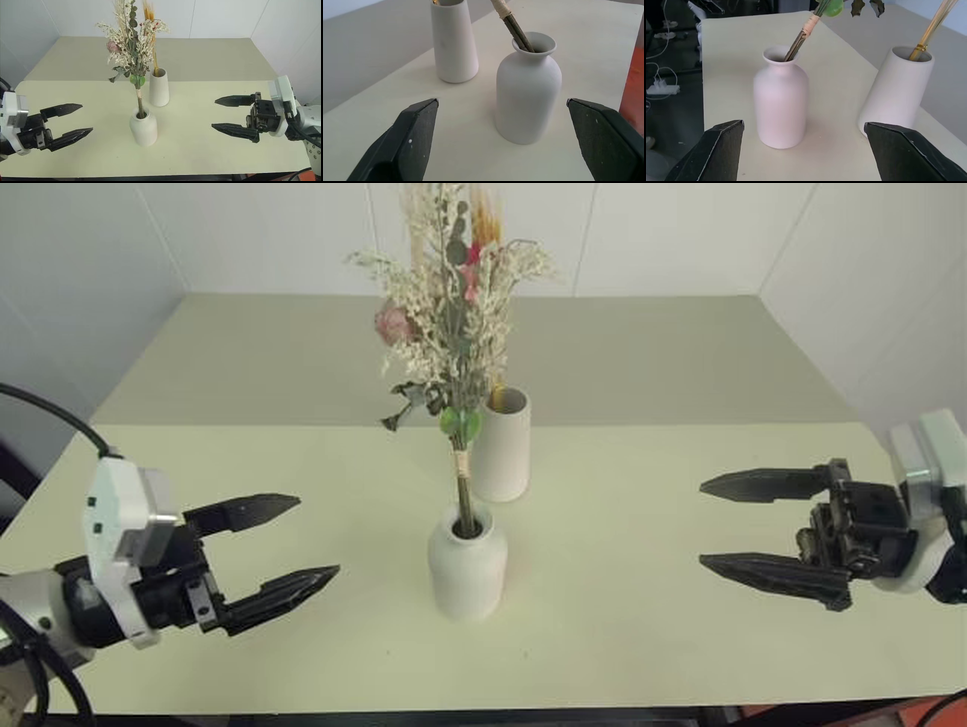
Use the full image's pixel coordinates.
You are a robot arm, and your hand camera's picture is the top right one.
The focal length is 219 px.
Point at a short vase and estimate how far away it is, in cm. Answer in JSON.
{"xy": [780, 98], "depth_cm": 26.9}
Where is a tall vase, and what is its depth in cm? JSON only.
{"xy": [895, 86], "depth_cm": 28.2}
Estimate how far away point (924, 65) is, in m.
0.255
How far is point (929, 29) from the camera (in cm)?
27.2
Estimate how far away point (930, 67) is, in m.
0.260
